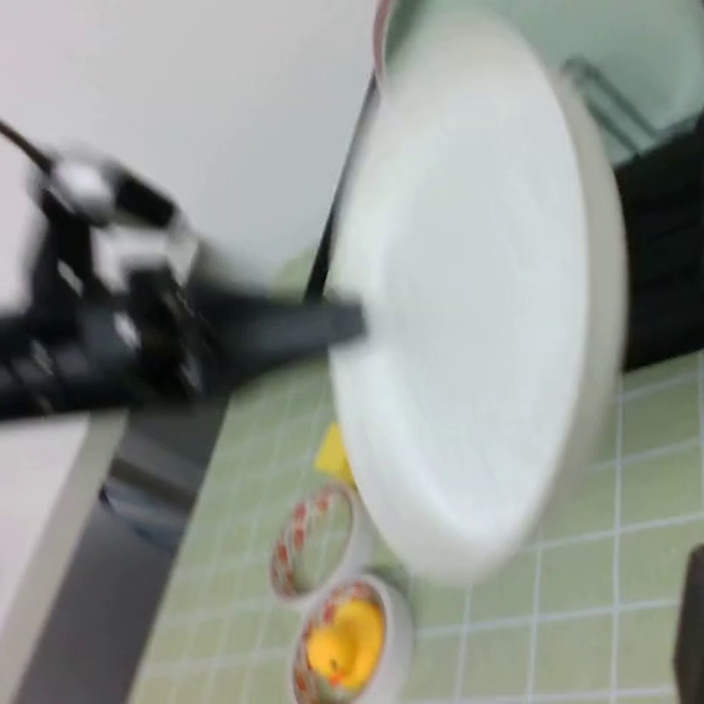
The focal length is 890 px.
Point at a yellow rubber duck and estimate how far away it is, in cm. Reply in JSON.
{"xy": [345, 649], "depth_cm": 51.4}
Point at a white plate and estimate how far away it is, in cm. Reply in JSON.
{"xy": [433, 250], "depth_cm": 35.1}
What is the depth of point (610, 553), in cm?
45.0
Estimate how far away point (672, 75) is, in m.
0.51
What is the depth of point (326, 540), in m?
0.63
